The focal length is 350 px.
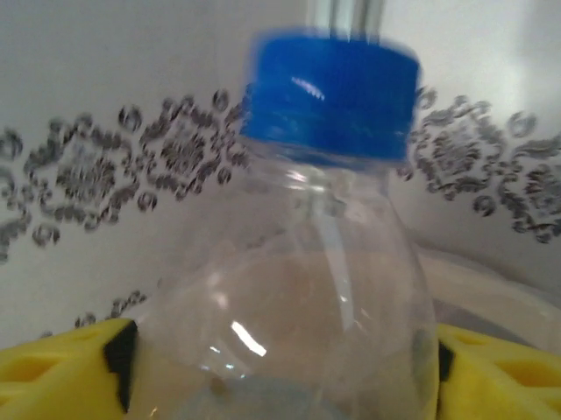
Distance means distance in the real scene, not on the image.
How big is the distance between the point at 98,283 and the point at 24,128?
0.11 metres

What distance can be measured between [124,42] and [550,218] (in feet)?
0.84

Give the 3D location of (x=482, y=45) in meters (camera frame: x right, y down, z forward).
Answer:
(0.119, -0.096, 0.195)

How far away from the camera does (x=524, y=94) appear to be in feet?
0.62

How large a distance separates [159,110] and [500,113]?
0.659ft

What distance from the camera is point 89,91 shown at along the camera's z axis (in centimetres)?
17.6

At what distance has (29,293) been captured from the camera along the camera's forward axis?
204 mm

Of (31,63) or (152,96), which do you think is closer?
(31,63)

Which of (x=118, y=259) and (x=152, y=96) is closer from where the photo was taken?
(x=152, y=96)

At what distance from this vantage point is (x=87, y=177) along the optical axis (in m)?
0.20

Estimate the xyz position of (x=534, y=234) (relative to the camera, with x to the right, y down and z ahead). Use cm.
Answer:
(15.9, 1.3, 20.8)

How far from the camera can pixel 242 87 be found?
0.23 m

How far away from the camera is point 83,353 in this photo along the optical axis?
7.0 cm

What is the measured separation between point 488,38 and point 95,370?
9.35 inches

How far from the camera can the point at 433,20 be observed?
21.0 cm

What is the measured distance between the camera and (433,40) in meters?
0.21

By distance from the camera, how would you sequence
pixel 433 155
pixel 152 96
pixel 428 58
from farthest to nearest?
1. pixel 433 155
2. pixel 428 58
3. pixel 152 96

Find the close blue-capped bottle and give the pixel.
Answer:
[298,289]
